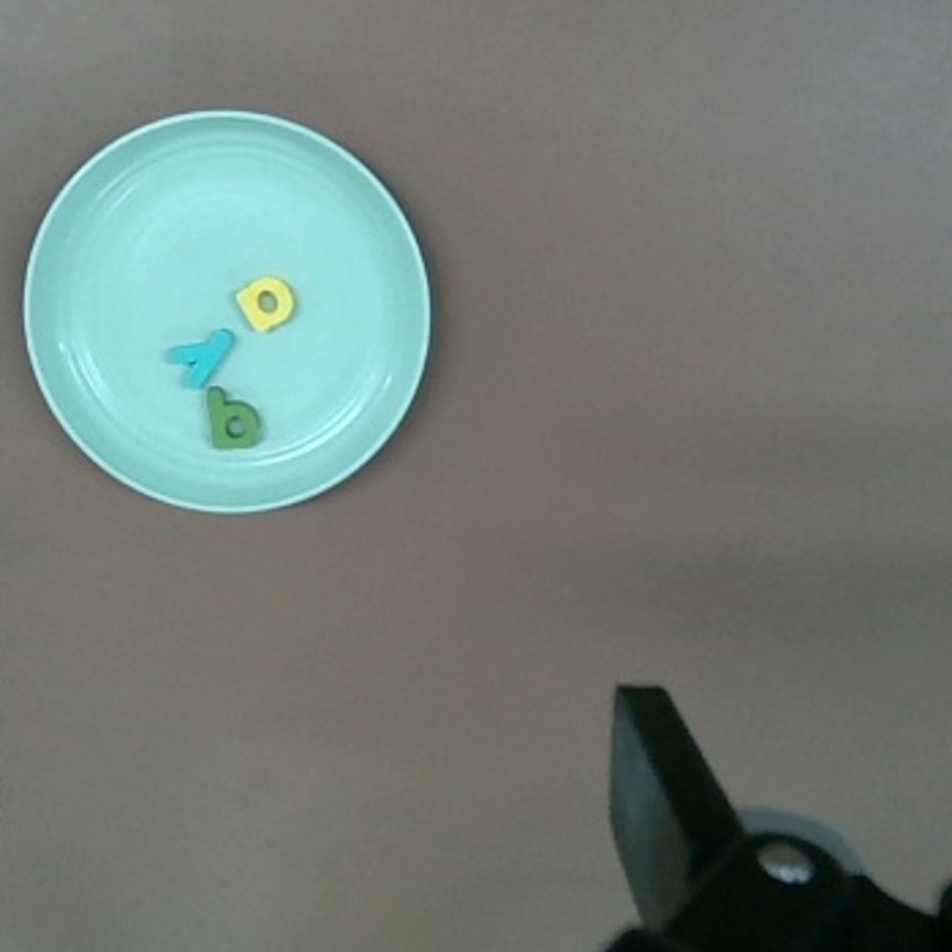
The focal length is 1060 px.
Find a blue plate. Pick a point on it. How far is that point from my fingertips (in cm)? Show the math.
Where the fingertips would meet: pixel (312, 708), depth ≈ 16.4 cm
Blue plate: pixel (202, 205), depth ≈ 52.5 cm
Ahead = object depth - fingertip depth = 52.5 - 16.4 = 36.1 cm
Right of the fingertips ≈ -7.9 cm
Down from the fingertips ≈ -11.9 cm
Total distance = √(ahead² + right² + down²) = √(36.1² + (-7.9)² + (-11.9)²) = 38.8 cm
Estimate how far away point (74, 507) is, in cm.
55.7
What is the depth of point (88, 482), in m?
0.56
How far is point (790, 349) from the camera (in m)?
0.54
